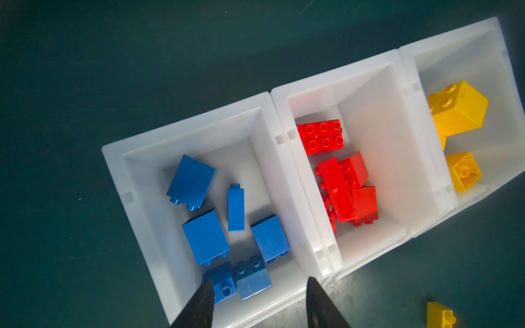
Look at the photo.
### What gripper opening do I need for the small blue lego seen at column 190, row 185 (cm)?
3.3 centimeters.

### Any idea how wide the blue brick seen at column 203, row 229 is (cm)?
3.2 centimeters.

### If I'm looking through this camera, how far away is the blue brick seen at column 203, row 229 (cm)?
17.2 centimeters.

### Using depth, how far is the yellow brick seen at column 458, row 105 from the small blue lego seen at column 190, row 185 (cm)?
27.6 centimeters.

